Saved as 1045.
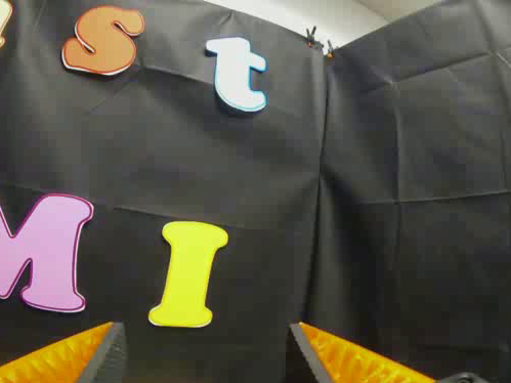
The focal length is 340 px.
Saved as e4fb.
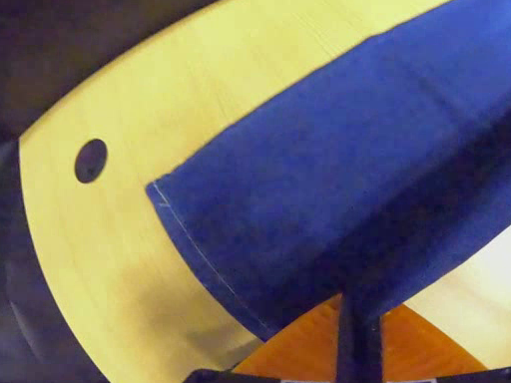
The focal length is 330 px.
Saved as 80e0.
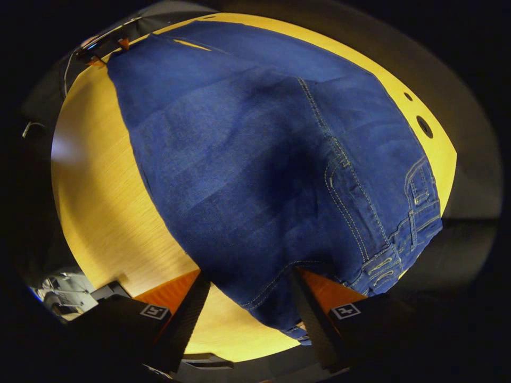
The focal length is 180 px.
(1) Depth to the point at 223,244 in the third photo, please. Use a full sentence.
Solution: The z-distance from the camera to the point at 223,244 in the third photo is 13.1 cm.
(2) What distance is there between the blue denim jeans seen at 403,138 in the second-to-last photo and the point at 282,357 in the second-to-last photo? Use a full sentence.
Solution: The vector from the blue denim jeans seen at 403,138 in the second-to-last photo to the point at 282,357 in the second-to-last photo has a length of 20.6 cm.
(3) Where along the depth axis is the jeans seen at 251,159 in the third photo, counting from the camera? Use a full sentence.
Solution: By my estimate, the jeans seen at 251,159 in the third photo is 13.7 cm from the camera.
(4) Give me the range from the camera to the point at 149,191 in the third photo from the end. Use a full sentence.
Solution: The camera sees the point at 149,191 in the third photo from the end at a depth of 78.3 cm.
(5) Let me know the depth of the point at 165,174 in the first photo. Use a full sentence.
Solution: The distance from the camera to the point at 165,174 in the first photo is 81.3 cm.
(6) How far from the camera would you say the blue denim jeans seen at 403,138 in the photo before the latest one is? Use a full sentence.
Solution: The z-distance from the camera to the blue denim jeans seen at 403,138 in the photo before the latest one is 22.9 cm.
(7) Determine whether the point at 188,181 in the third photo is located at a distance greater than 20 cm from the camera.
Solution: No.
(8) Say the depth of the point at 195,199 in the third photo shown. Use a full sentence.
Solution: The point at 195,199 in the third photo shown has a depth from the camera of 13.0 cm.
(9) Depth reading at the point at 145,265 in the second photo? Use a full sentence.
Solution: Along the camera's viewing axis, the point at 145,265 in the second photo is 27.4 cm out.
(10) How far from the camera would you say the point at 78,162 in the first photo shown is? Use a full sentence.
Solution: The z-distance from the camera to the point at 78,162 in the first photo shown is 71.1 cm.
